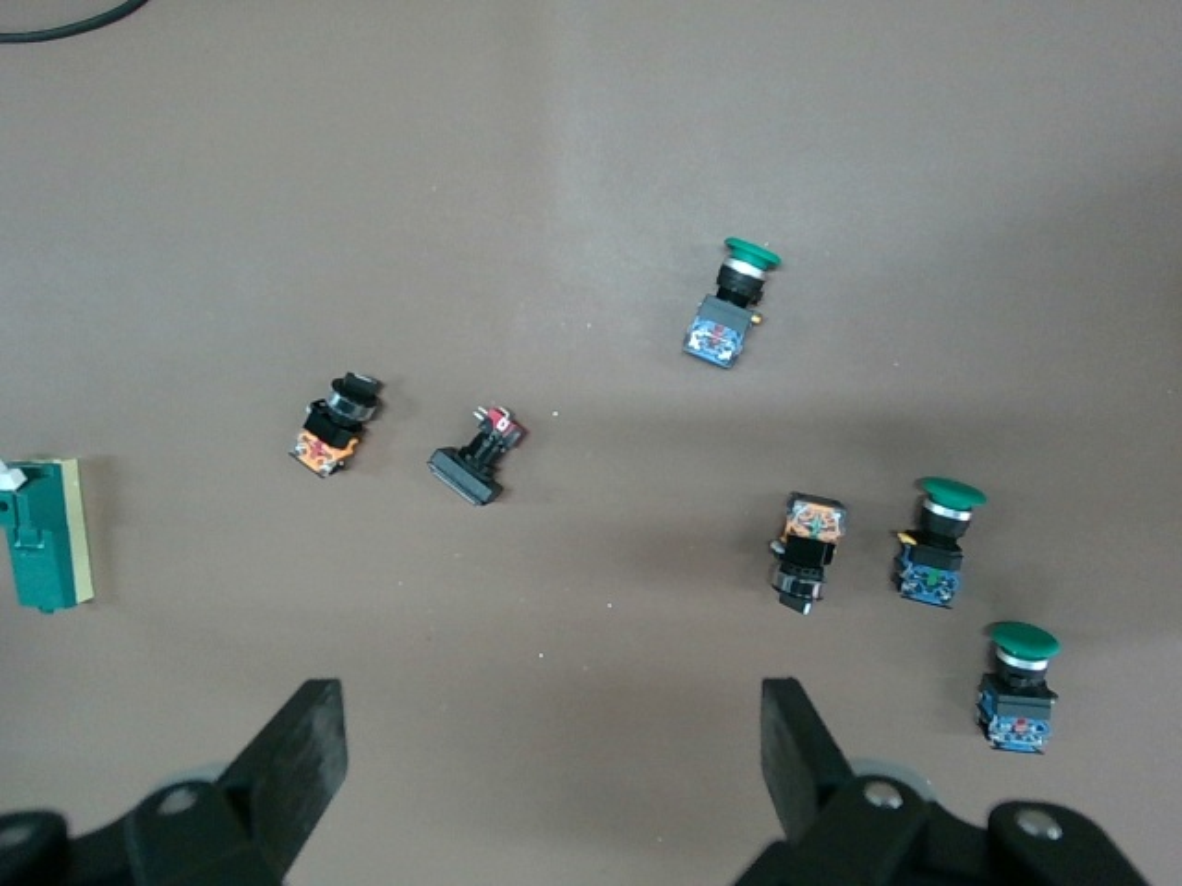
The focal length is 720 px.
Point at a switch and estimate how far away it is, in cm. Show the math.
Location: (45, 536)
Edge pixels: (35, 461), (53, 611)
Size in the image = sqrt((53 - 35)^2 + (611 - 461)^2) = 151 px
Physical size: about 12.4 cm
Depth = focal length * physical size / size in the image = 720 * 12.4 / 151 = 59.1 cm
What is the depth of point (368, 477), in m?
0.541
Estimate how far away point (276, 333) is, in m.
0.536
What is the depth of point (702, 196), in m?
0.469
